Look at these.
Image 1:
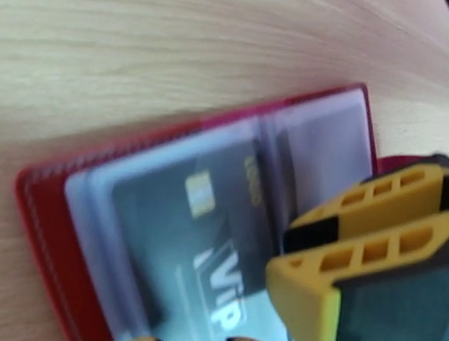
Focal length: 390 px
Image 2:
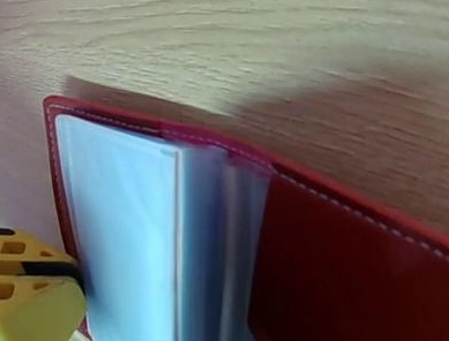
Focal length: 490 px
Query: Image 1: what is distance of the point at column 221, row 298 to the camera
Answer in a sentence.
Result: The depth of the point at column 221, row 298 is 11.8 centimeters.
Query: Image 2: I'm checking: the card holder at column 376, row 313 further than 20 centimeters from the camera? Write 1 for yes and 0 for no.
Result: 0
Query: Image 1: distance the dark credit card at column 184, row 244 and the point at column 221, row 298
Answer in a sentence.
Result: The distance of the dark credit card at column 184, row 244 from the point at column 221, row 298 is about 2.4 centimeters.
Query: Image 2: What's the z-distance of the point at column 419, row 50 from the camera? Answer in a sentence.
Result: Along the camera's viewing axis, the point at column 419, row 50 is 8.3 centimeters out.
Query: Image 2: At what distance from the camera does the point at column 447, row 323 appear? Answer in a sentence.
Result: Measured from the camera, the point at column 447, row 323 is 7.4 centimeters away.
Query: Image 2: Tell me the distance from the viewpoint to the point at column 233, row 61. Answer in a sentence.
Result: The point at column 233, row 61 lies at roughly 11.4 centimeters from the camera.
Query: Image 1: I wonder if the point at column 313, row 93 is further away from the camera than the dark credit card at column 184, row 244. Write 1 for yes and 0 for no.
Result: 1
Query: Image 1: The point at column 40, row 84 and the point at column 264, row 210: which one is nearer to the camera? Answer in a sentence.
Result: For the point at column 40, row 84 versus the point at column 264, row 210, closer to the camera is the point at column 40, row 84.
